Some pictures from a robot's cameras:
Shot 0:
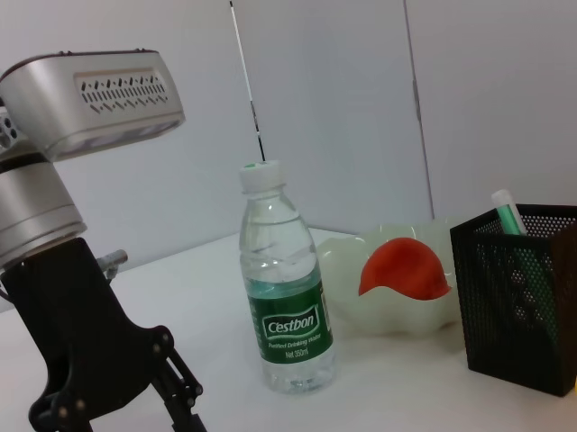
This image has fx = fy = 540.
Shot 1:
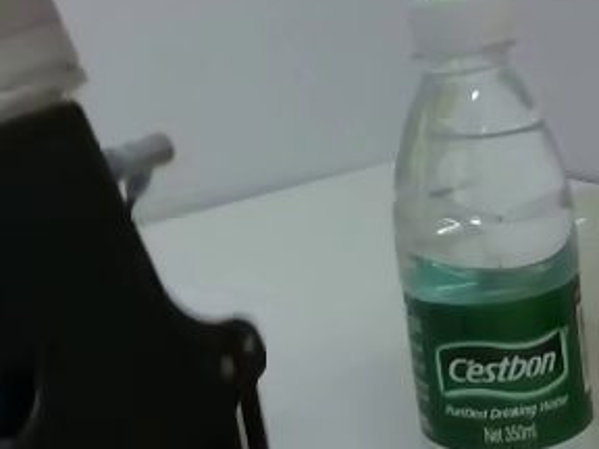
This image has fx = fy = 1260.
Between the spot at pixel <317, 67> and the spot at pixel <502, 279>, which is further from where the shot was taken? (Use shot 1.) The spot at pixel <317, 67>.
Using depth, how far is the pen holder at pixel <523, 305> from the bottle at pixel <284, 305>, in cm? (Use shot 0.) Approximately 16.2 cm.
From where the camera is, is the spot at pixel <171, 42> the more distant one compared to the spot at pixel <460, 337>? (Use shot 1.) Yes.
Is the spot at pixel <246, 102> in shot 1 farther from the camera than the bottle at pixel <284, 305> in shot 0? Yes.
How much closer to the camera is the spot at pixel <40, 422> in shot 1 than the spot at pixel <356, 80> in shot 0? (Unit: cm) 47.2 cm.
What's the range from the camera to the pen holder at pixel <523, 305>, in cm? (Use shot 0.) Approximately 35.6 cm.
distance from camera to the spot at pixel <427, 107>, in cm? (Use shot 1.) Approximately 40.4 cm.
